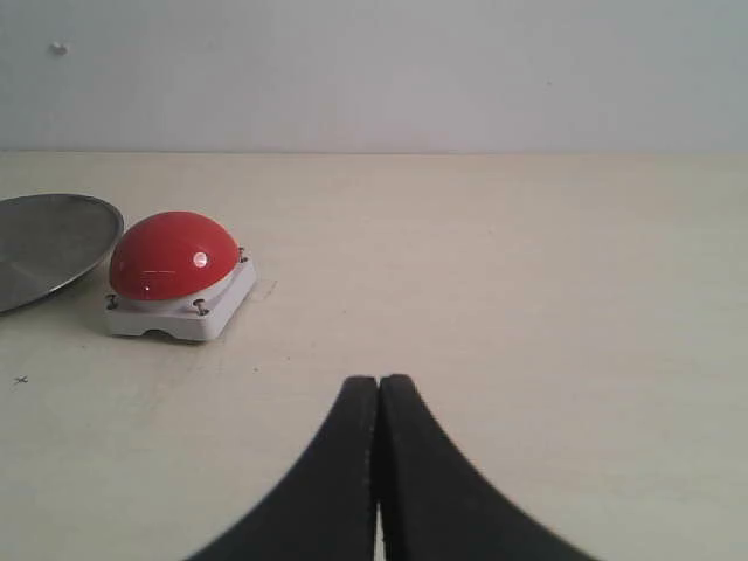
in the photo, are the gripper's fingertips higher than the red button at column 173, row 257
no
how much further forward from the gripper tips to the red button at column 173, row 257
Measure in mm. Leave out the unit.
273
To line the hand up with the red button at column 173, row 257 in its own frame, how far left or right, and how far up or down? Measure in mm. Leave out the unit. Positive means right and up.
(-135, -65)
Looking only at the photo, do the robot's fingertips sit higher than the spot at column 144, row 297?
no
